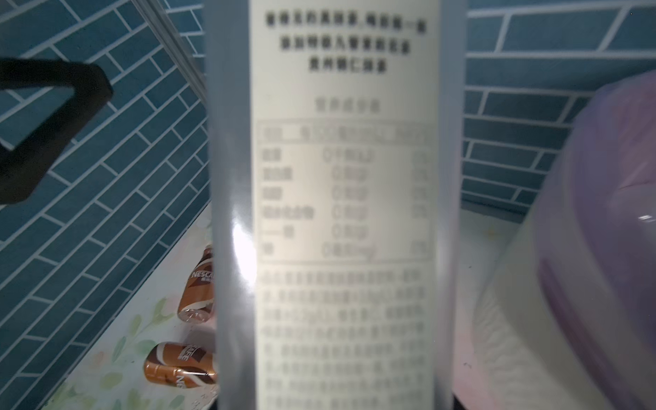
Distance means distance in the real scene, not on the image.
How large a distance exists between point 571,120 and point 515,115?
0.060m

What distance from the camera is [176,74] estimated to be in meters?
0.563

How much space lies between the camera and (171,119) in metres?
0.578

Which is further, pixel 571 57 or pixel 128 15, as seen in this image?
pixel 128 15

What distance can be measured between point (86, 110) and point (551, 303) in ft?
0.932

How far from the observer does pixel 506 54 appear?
30.2 centimetres

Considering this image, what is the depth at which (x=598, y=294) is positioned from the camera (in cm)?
11.0

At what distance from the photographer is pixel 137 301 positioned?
1.746ft

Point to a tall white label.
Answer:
[345, 176]

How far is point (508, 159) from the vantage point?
392mm

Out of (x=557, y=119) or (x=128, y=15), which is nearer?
(x=557, y=119)

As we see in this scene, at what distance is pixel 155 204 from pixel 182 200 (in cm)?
6.7

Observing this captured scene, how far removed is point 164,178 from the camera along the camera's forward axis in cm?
59.9

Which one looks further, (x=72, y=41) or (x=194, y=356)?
(x=72, y=41)

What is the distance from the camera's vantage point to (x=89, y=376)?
18.14 inches

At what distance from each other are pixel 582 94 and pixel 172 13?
0.686 metres

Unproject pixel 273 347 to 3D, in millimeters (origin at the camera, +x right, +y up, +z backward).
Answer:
(-12, -30, -52)

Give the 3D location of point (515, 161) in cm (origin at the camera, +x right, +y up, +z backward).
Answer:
(30.4, 6.5, -38.7)
